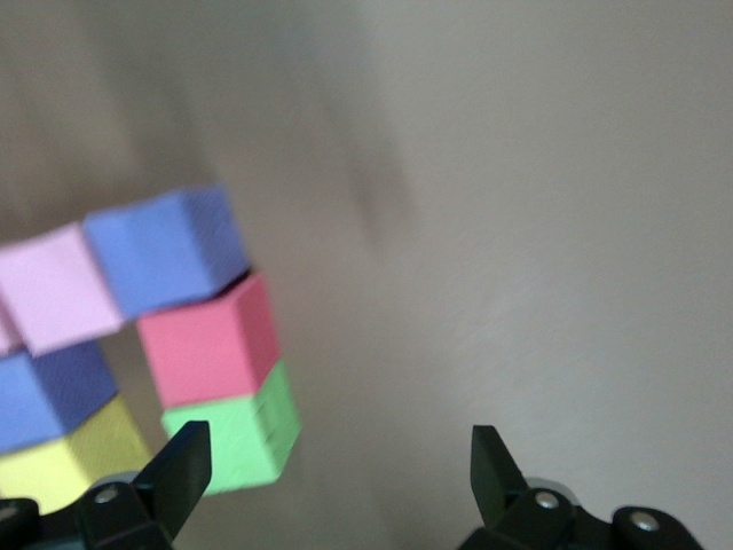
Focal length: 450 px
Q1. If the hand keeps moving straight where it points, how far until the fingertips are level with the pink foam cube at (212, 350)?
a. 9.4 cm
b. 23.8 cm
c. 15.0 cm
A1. a

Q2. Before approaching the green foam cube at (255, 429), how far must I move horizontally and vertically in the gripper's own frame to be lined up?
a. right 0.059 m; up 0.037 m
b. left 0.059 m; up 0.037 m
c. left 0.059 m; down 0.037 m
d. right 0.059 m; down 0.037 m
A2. c

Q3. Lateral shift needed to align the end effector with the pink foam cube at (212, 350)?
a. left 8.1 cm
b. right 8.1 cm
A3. a

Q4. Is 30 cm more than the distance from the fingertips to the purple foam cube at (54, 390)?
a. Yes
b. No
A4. a

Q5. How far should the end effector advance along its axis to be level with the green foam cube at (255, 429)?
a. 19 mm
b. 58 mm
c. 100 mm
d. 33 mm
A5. c

